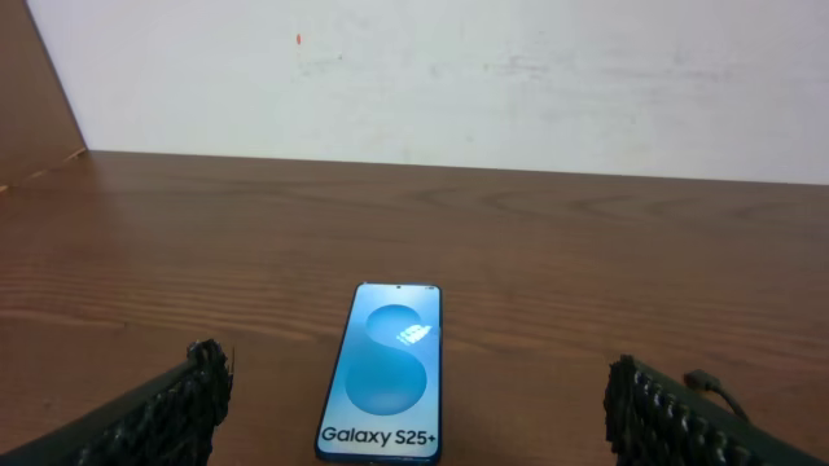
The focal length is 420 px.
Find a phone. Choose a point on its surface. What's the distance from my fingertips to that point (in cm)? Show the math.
Where the fingertips would meet: pixel (413, 382), depth ~ 9.5 cm
Phone: pixel (378, 427), depth ~ 25.6 cm
Ahead = object depth - fingertip depth = 25.6 - 9.5 = 16.1 cm
Right of the fingertips ~ -2.3 cm
Down from the fingertips ~ 8.5 cm
Total distance = sqrt(ahead**2 + right**2 + down**2) = sqrt(16.1**2 + (-2.3)**2 + 8.5**2) = 18.4 cm
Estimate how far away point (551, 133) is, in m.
0.582
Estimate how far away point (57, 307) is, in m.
0.349
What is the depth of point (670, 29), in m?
0.508
